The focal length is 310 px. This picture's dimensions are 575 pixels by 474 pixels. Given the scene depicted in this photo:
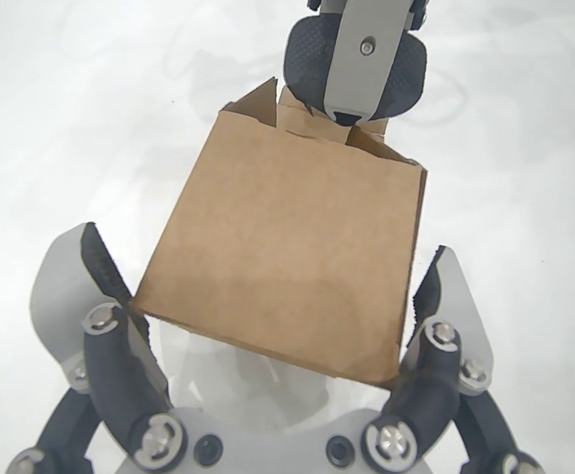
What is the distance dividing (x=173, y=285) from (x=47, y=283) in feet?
0.107

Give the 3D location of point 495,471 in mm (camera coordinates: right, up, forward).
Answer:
(45, -50, 64)

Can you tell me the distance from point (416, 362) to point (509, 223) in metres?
0.174

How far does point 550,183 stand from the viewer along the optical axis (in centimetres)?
22.1

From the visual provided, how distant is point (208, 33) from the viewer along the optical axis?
0.248 metres

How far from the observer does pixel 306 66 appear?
0.120 meters

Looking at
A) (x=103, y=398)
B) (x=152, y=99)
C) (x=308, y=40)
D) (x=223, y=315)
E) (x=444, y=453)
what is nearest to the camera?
(x=103, y=398)

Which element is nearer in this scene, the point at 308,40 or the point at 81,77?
the point at 308,40

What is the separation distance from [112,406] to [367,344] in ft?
0.217

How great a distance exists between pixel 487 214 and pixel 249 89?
0.190m

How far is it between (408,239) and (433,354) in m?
0.043

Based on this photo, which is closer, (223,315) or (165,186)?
(223,315)

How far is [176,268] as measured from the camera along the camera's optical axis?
0.094 metres

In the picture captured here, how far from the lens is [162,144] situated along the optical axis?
206 mm

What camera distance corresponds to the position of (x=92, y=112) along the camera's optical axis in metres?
0.212

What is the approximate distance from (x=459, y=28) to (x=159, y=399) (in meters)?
0.363

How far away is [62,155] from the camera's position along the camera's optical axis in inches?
7.77

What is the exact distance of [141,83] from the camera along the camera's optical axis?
22.4 centimetres

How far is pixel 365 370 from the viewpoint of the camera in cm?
8.9

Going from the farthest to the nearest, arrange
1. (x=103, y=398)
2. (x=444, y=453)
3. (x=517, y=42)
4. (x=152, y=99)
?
(x=517, y=42) → (x=152, y=99) → (x=444, y=453) → (x=103, y=398)

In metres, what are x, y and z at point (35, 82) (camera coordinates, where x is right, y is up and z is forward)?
(-0.192, 0.117, 0.218)

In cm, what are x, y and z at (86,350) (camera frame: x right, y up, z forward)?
(-4.7, -2.6, 6.9)

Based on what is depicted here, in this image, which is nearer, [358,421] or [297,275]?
[358,421]
